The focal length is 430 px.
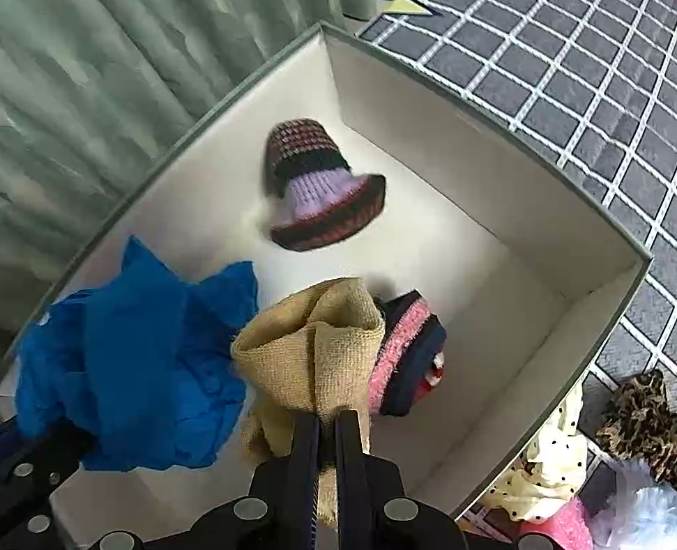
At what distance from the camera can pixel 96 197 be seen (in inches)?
31.73

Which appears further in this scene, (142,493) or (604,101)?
(604,101)

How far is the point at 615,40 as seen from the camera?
0.946 ft

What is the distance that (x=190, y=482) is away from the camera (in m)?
0.242

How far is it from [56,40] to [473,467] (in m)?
0.765

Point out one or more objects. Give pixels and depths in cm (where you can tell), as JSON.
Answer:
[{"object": "grey checked mat", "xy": [673, 67]}, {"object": "striped knit hat", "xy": [318, 186], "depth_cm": 23.1}, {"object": "box", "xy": [471, 123], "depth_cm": 18.8}, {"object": "cream dotted cloth", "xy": [541, 465], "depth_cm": 17.8}, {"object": "blue cloth", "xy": [143, 367], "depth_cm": 13.8}, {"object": "leopard-print scrunchie", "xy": [666, 444], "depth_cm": 15.8}]

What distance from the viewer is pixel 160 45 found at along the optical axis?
631 mm

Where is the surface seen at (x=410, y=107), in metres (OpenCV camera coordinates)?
(0.038, -0.090, 0.216)

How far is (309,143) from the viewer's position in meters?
0.234

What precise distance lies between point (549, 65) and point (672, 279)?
0.191m

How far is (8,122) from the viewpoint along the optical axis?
53.8 centimetres

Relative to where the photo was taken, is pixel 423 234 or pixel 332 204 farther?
pixel 423 234

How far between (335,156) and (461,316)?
11.8cm

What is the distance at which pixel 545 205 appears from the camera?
19.0 centimetres

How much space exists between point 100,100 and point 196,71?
0.646ft

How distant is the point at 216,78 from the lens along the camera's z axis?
84.3cm

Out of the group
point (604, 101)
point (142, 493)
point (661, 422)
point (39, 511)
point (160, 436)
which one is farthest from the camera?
point (604, 101)

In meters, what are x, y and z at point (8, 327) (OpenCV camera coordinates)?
(-0.714, 0.096, 0.726)
